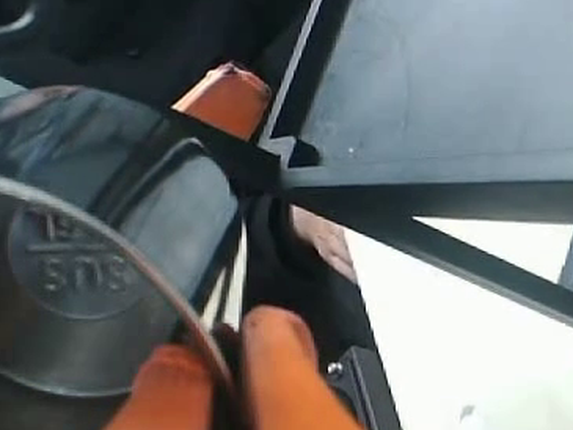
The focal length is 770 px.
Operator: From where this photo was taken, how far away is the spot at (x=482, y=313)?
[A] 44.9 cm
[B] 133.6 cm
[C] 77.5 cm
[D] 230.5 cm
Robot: A
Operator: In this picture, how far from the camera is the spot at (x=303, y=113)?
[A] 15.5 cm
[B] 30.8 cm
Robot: B
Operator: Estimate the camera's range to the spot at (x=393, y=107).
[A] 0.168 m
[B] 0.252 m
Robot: B
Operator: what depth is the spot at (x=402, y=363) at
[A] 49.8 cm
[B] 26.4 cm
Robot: A
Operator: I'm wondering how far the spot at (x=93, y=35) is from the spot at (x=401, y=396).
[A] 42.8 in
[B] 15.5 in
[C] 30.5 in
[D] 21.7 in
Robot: C
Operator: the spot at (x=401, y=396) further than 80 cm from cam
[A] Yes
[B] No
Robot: B
